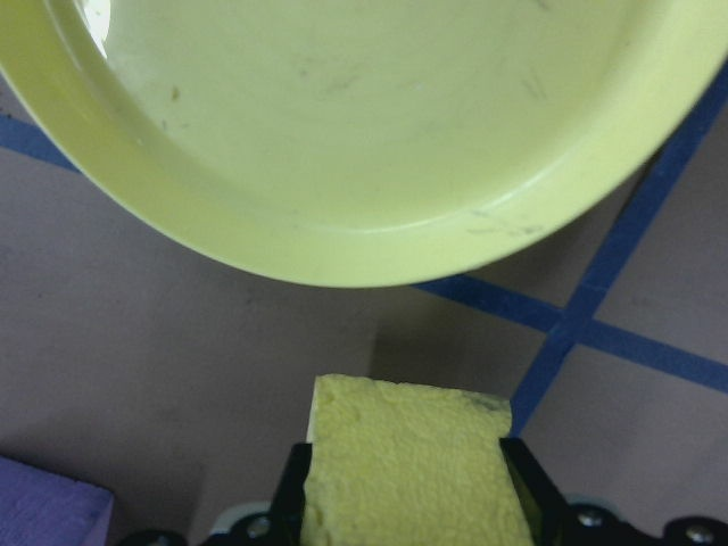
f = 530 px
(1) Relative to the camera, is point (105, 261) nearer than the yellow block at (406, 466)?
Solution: No.
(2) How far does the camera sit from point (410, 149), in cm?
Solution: 14.8
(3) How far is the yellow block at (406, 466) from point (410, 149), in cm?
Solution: 8.4
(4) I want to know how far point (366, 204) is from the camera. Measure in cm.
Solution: 15.4
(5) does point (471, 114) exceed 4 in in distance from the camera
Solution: Yes.
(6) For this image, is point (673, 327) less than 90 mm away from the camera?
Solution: No.
